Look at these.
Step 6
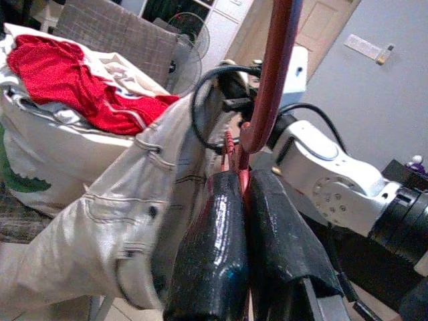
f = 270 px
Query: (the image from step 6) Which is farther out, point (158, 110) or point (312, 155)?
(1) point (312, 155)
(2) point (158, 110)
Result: (2) point (158, 110)
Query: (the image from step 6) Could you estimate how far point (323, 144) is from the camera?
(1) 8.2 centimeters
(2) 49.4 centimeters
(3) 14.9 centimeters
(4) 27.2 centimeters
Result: (4) 27.2 centimeters
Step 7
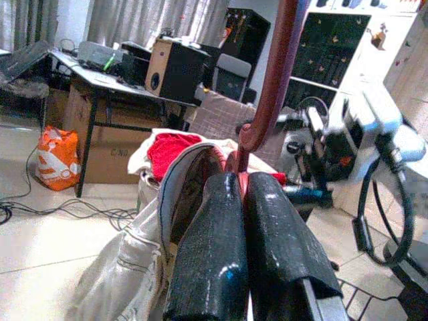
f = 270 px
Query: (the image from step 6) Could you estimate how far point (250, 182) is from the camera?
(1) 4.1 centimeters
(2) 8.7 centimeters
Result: (2) 8.7 centimeters
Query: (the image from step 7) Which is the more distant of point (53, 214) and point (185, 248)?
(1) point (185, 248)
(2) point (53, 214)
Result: (2) point (53, 214)
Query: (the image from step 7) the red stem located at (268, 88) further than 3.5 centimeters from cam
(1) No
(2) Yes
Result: (2) Yes
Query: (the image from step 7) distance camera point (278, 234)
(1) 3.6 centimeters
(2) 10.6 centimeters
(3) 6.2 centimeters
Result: (3) 6.2 centimeters
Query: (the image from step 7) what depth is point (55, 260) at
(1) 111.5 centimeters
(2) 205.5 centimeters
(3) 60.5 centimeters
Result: (1) 111.5 centimeters
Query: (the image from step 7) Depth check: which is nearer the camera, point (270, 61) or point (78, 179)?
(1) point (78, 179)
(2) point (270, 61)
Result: (2) point (270, 61)
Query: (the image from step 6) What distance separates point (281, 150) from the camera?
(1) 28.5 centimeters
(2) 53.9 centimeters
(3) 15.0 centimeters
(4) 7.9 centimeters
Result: (1) 28.5 centimeters
